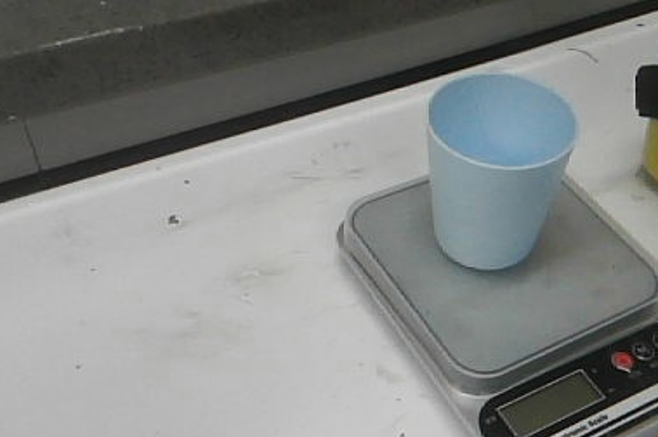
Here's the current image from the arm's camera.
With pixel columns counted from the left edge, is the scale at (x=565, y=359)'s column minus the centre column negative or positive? positive
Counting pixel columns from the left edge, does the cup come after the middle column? yes
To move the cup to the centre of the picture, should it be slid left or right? left
